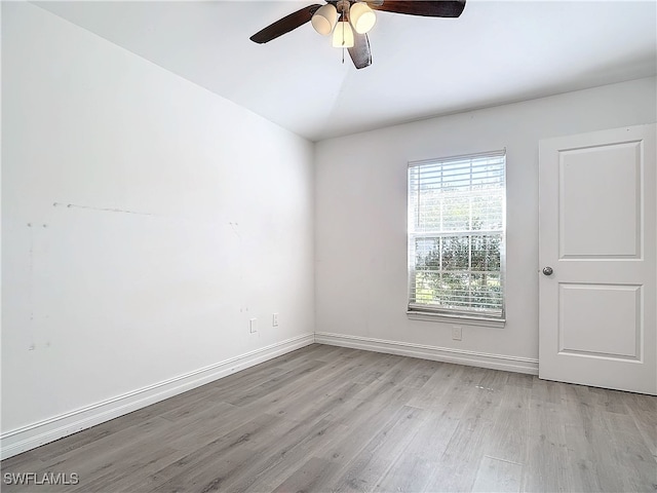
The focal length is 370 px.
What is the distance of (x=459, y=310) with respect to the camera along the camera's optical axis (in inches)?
143

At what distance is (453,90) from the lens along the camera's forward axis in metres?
3.24

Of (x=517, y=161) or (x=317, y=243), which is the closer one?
(x=517, y=161)

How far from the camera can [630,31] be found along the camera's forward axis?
2455 mm

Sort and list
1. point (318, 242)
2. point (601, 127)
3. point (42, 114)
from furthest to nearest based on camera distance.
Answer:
1. point (318, 242)
2. point (601, 127)
3. point (42, 114)

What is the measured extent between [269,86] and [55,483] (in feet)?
9.98

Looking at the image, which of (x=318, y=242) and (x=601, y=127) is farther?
(x=318, y=242)

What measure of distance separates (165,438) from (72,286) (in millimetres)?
1072

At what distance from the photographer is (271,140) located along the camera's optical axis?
12.6ft

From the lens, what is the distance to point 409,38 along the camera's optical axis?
2.70 meters

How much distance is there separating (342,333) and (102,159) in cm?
298

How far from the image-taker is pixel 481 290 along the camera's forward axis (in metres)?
3.52

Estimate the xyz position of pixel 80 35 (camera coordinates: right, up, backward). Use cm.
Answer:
(-155, 132, -229)

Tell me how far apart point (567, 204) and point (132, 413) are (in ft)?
12.1

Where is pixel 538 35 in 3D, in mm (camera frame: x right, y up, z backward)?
(1453, 1460, -2541)

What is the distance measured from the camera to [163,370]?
108 inches

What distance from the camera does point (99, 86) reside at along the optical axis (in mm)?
2385

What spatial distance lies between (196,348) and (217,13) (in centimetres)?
247

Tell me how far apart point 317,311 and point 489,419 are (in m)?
2.44

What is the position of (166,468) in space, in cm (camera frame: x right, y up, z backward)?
(-81, -112, -184)

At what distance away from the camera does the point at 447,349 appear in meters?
3.67

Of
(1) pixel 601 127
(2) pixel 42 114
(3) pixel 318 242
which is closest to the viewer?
(2) pixel 42 114

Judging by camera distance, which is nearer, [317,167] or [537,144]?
[537,144]
